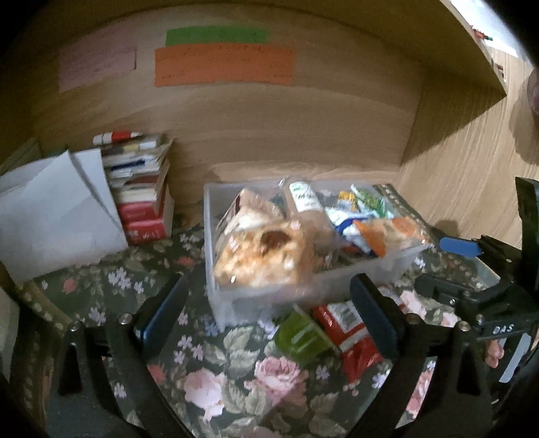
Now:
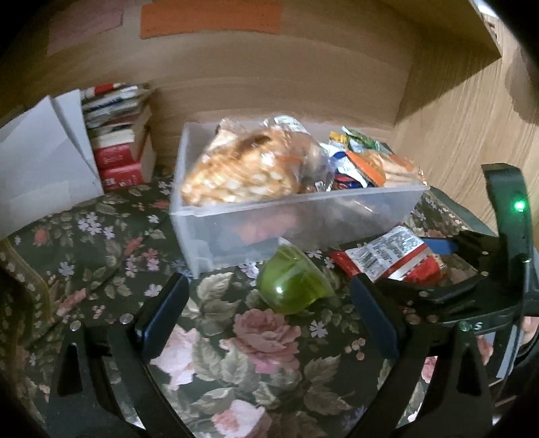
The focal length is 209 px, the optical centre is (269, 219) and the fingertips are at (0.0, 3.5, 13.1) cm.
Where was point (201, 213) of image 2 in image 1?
[233, 296]
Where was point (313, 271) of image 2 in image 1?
[319, 332]
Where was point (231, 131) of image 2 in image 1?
[251, 207]
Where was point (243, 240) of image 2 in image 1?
[262, 305]
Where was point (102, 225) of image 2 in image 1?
[132, 280]
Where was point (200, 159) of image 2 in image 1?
[227, 239]
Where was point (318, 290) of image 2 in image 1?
[322, 345]
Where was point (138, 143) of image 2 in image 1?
[159, 198]
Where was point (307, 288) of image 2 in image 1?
[314, 344]
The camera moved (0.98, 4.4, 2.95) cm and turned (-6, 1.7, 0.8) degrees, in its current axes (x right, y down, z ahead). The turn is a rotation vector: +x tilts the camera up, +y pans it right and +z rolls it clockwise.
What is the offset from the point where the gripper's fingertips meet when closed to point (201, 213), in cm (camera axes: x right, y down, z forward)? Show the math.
Same point in image 1: (233, 296)
Lens distortion: too large to triangulate
Estimated depth ≈ 11.5 cm
Right of the camera ≈ -3.9 cm
Down from the camera ≈ -0.3 cm
From the fingertips = (right, down, depth) - fingertips = (-3.9, -0.3, 11.5) - (0.0, 3.5, 13.1) = (-3.9, -3.8, -1.6) cm
Is that point where the fingertips would close? no
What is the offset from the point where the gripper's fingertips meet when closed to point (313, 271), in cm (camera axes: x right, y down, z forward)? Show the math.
Same point in image 1: (319, 332)
Lens distortion: too large to triangulate
Estimated depth ≈ 12.8 cm
Right of the camera ≈ 2.8 cm
Down from the camera ≈ 3.3 cm
From the fingertips = (right, down, depth) - fingertips = (2.8, 3.3, 12.8) - (0.0, 3.5, 13.1) = (2.8, -0.2, -0.3) cm
Is that point where the fingertips would close? maybe
